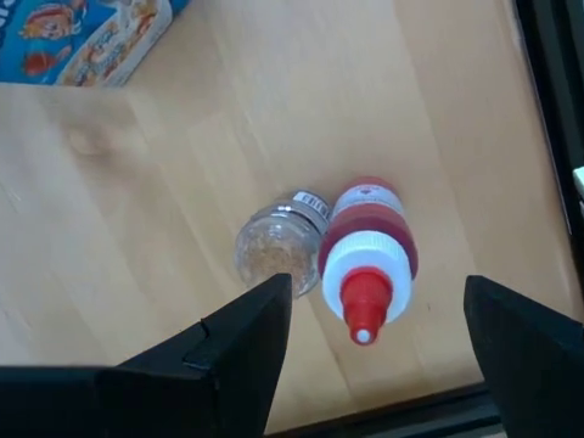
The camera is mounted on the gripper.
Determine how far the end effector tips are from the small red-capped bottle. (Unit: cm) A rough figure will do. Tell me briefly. Around 1 cm, I'd say.
